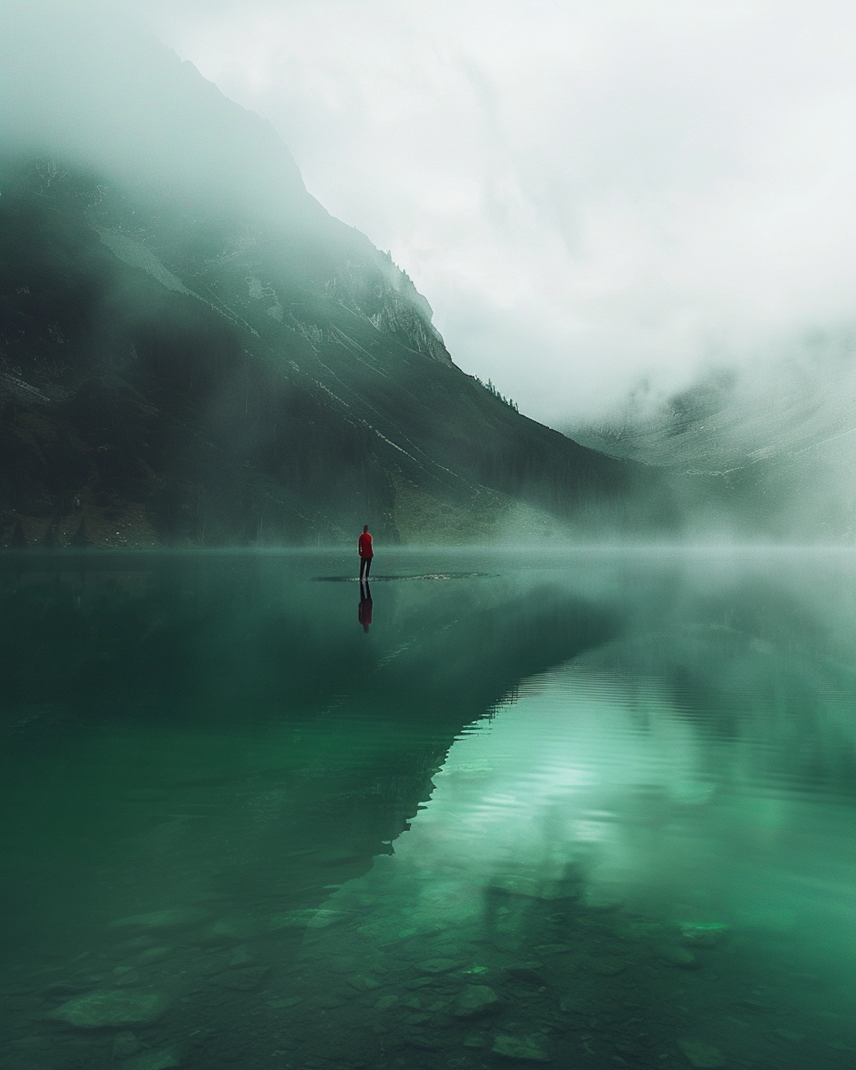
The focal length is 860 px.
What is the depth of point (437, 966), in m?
7.674
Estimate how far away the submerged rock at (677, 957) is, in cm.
793.0
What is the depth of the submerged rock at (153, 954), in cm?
780.9
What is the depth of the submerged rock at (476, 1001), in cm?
705.1
